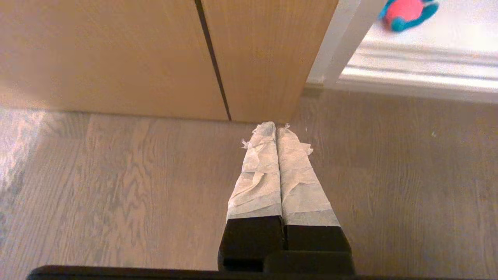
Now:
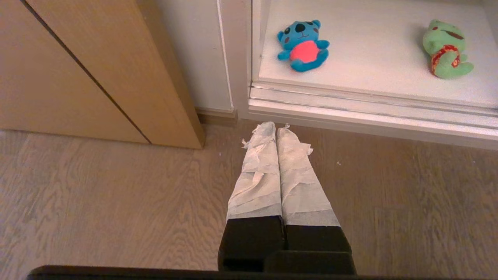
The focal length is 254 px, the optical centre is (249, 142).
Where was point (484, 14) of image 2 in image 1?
out of view
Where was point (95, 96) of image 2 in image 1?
[201, 77]
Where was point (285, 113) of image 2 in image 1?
[376, 81]
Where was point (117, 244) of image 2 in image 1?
[212, 229]
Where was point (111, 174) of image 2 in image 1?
[192, 156]
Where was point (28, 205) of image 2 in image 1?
[110, 192]
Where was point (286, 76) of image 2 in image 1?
[382, 37]
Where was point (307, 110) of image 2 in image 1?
[405, 77]
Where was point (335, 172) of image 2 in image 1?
[431, 145]
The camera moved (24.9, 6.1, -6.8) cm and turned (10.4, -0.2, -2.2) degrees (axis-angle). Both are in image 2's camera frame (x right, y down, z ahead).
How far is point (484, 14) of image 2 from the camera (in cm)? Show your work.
In image 1: out of view, so can't triangulate
Depth by eye ≈ 89.4 cm
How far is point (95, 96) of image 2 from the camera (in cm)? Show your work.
In image 1: (201, 77)
Lens distortion: small
With the camera's turn undone = (201, 77) rotated by (-10.4, 0.2, 2.2) degrees = (205, 123)
Disparity in x = 205 − 95 = 110 px
Pixels from centre = 205 − 249 = -44 px
Depth = (focal length × move right − pixels from centre × move ahead) ÷ disparity = (254 × 24.9 − (-44) × (-6.8)) ÷ 110 = (6324.6 − 299.2) ÷ 110 = 6025.4 ÷ 110 = 54.8 cm
